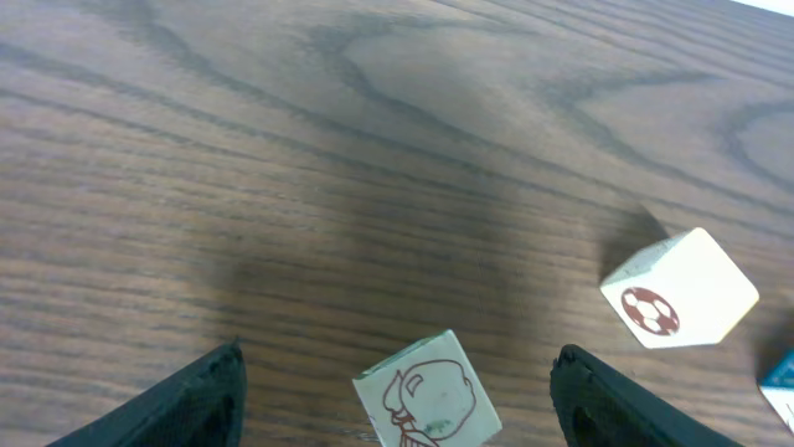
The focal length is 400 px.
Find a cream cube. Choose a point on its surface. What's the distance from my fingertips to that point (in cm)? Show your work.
Where the fingertips would meet: at (396, 367), depth ≈ 9.5 cm
Cream cube: at (679, 292), depth ≈ 13.6 cm
Ahead = object depth - fingertip depth = 13.6 - 9.5 = 4.1 cm
Right of the fingertips ≈ 9.6 cm
Down from the fingertips ≈ -1.0 cm
Straight-line distance = √(ahead² + right² + down²) = √(4.1² + 9.6² + (-1.0)²) = 10.5 cm
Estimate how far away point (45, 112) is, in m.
0.146
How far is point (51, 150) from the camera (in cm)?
14.1
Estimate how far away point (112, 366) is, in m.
0.123
